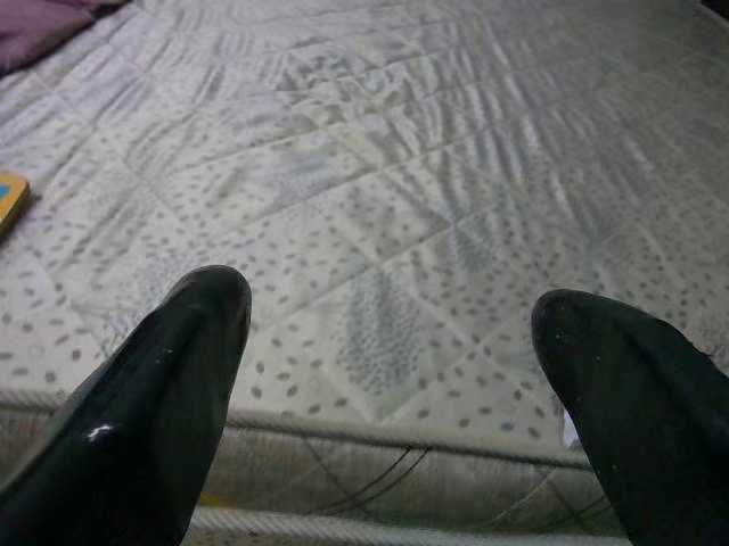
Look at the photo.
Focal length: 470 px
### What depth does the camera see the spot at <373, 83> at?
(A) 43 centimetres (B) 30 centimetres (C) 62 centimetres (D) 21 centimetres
C

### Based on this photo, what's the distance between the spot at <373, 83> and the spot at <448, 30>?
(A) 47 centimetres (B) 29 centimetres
B

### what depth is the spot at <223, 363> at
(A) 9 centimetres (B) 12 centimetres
A

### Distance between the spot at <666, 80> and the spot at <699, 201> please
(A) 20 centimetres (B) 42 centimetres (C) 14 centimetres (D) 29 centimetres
B

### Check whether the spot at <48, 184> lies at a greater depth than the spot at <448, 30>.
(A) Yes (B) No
B

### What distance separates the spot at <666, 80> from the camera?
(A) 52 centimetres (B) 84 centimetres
B

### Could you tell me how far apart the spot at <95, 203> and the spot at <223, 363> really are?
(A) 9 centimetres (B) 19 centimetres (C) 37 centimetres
C

